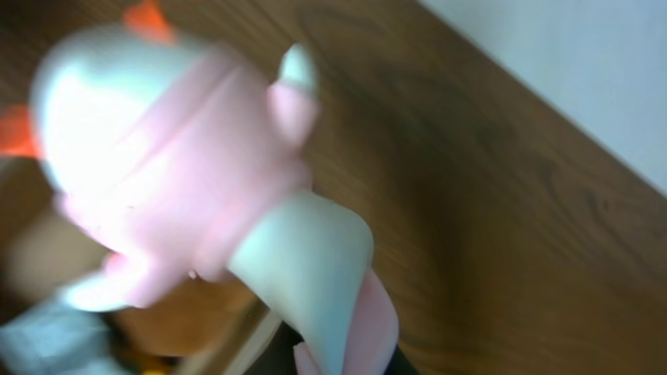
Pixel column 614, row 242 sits 421 mm from the camera.
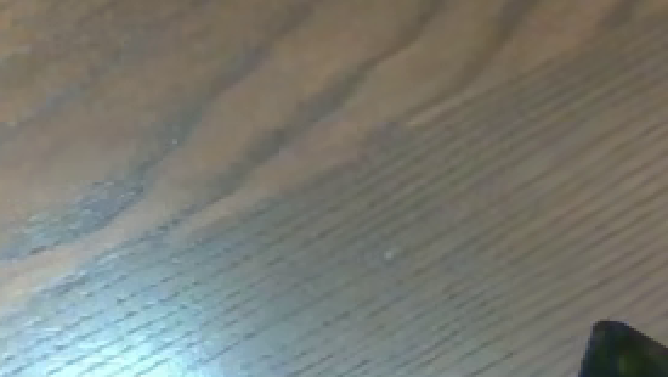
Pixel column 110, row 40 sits 220 mm from the camera.
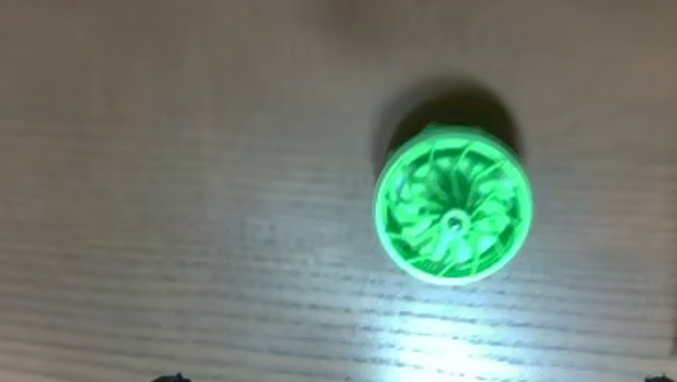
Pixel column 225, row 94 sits 216 mm from the camera.
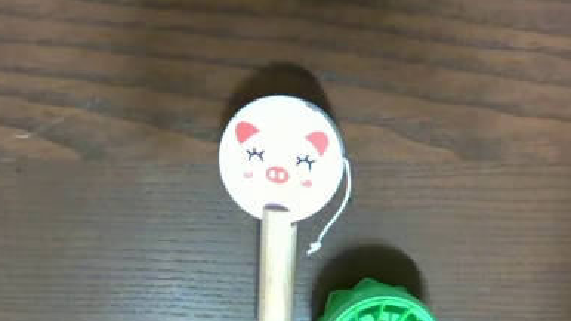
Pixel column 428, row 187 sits 211 mm from the camera.
